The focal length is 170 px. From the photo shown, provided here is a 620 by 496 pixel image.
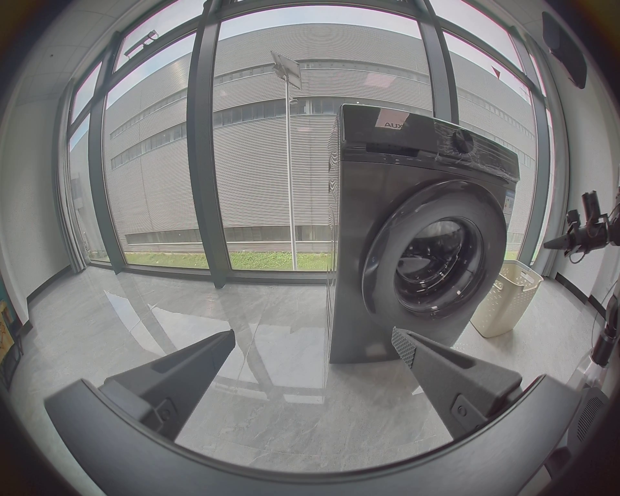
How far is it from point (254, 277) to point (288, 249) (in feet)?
1.032

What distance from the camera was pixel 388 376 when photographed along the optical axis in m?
0.514

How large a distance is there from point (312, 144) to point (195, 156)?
0.657 metres

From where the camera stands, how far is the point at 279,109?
0.777 meters

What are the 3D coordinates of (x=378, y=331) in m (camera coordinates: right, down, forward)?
(0.227, 0.274, 0.490)

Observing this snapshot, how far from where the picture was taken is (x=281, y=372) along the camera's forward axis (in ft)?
1.830

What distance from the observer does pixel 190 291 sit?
3.396 feet

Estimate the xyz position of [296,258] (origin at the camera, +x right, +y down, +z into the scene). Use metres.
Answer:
(-0.085, 0.072, 1.123)

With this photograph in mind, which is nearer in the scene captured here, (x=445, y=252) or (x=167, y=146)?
(x=445, y=252)

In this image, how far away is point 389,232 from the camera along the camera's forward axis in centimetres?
33.0

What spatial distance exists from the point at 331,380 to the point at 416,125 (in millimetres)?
809

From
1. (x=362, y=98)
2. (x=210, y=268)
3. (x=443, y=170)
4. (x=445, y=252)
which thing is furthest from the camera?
(x=210, y=268)

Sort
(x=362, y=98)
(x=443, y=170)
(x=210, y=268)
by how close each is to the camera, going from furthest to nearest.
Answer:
(x=210, y=268), (x=362, y=98), (x=443, y=170)

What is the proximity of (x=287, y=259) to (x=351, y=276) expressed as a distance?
0.766m

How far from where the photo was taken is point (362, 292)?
0.391m

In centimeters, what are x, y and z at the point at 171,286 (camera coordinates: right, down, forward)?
(-108.0, 30.6, 107.5)

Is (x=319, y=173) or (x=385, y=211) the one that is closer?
(x=385, y=211)

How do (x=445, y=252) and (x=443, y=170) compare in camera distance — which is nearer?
(x=443, y=170)

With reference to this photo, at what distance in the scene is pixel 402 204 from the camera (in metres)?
0.318

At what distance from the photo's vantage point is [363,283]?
377 mm

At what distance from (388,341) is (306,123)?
1.106 metres

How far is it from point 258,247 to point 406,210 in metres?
0.968

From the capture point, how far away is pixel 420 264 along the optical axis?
1.583 ft
